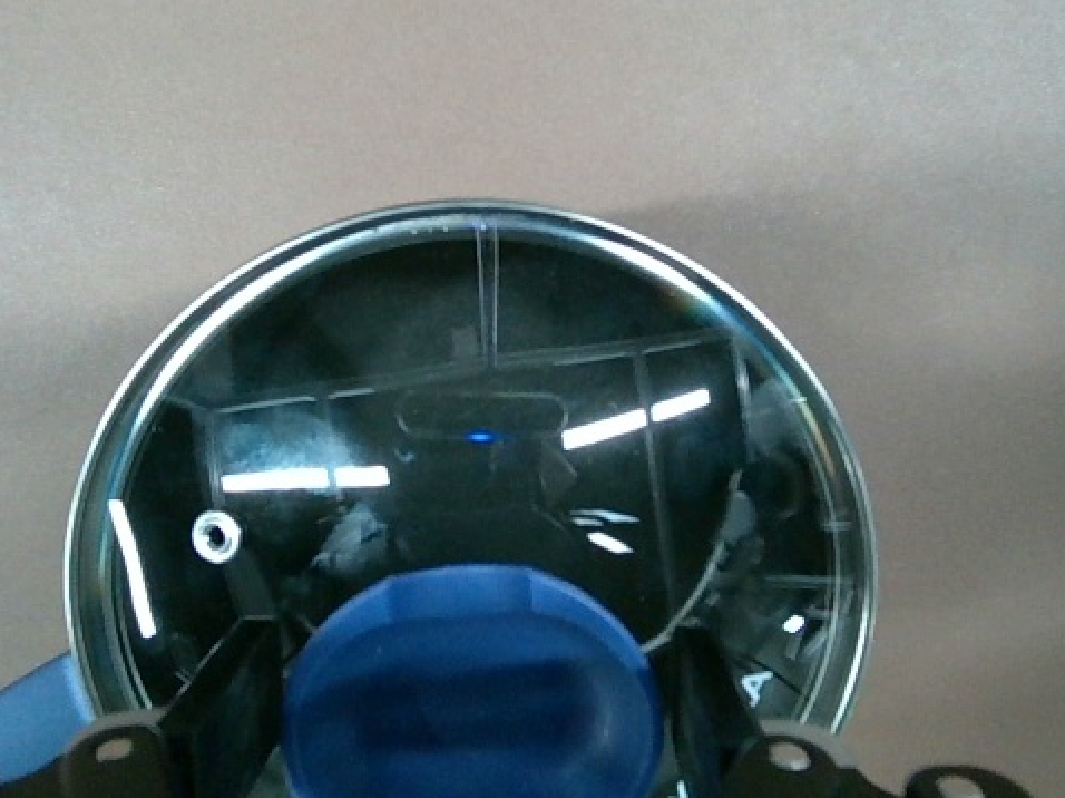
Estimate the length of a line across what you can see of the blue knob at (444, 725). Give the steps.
Physical span ≈ 6.1 cm
Endpoints: (283, 734), (663, 715)
Span in the image = √((663 - 283)² + (734 - 715)²) = 380 px
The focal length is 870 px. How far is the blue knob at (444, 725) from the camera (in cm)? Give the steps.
Distance = focal length × physical span / span in the image = 870 × 6.1 / 380 = 14.0 cm
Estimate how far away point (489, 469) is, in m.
0.189
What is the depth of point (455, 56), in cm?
24.7
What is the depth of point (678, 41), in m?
0.248
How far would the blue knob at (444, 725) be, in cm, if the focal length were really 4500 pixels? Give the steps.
Distance = focal length × physical span / span in the image = 4500 × 6.1 / 380 = 72.2 cm
